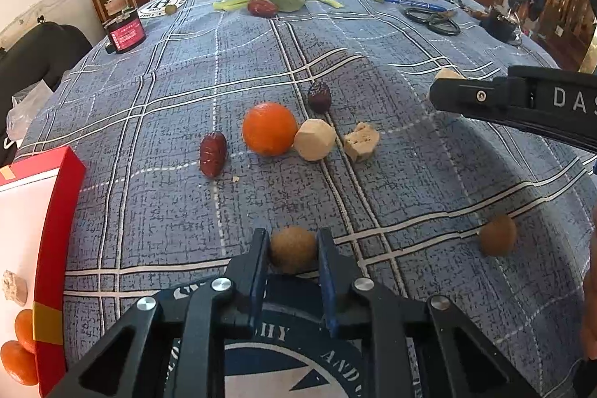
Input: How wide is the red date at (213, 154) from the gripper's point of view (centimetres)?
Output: 1.8 cm
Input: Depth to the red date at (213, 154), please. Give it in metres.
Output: 0.149 m
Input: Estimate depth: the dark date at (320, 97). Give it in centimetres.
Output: 17.8 cm
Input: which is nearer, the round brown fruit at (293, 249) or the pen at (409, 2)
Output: The round brown fruit
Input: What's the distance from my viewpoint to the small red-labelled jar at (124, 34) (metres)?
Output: 0.272 m
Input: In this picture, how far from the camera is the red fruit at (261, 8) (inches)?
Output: 11.4 in
